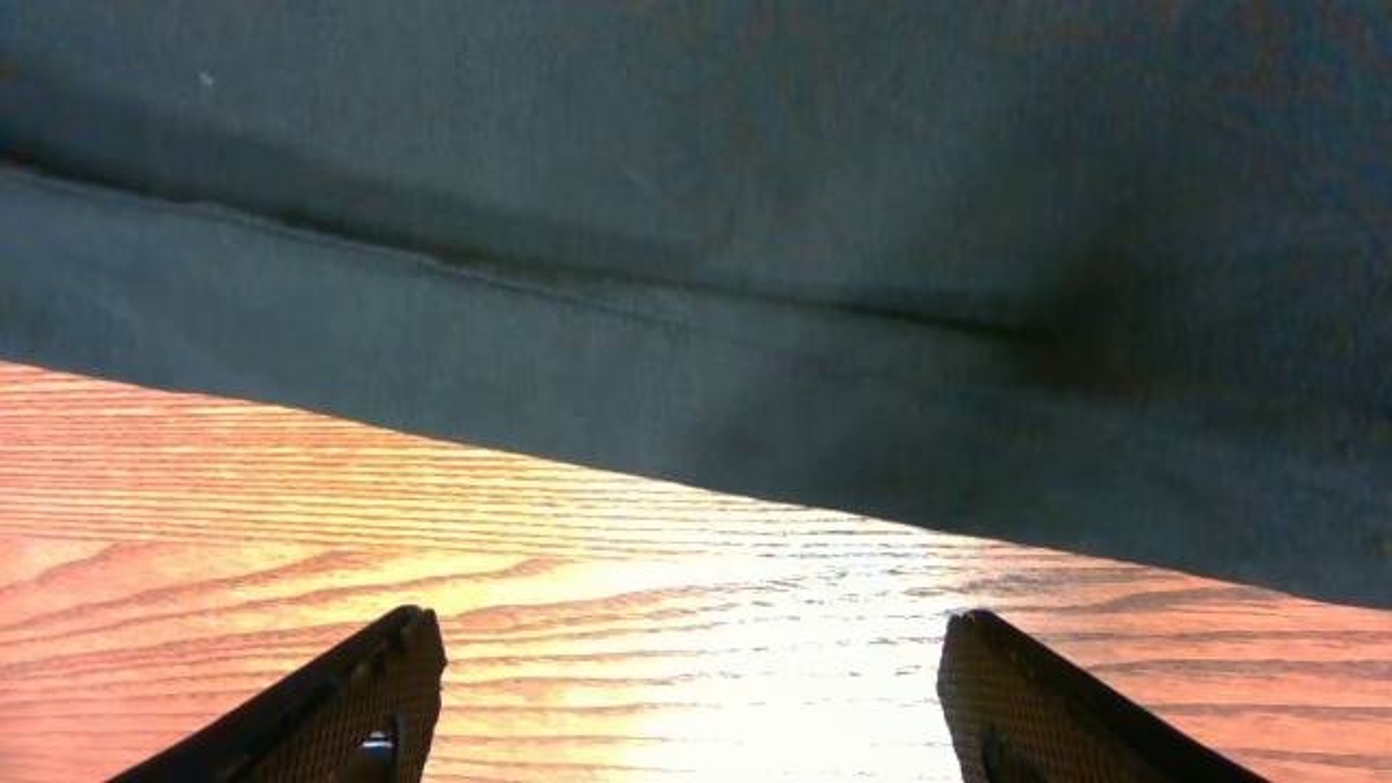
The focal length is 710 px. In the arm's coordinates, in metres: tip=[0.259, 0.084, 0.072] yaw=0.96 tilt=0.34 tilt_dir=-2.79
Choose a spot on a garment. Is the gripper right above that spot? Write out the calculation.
Garment: pixel (921, 262)
Spot straight below the gripper: (787, 457)
Gap right in the image ≈ 0.028 m
Gap up in the image ≈ 0.048 m
Image right, in the arm's axes = (cos(yaw), sin(yaw)) = (cos(0.96), sin(0.96)) = (0.574, 0.819)
Image up, in the arm's axes = (-sin(yaw), cos(yaw)) = (-0.819, 0.574)
Move = gap right × image right + gap up × image up = 0.028 × (0.574, 0.819) + 0.048 × (-0.819, 0.574) = (-0.023, 0.050) m
Target = tip + move = (0.259, 0.084) + (-0.023, 0.050) = (0.236, 0.134) m
Length of the move = √((-0.023)² + 0.050²) = 0.055 m
Lined up (within 0.02 m)? 0.055 ≥ 0.02, so no
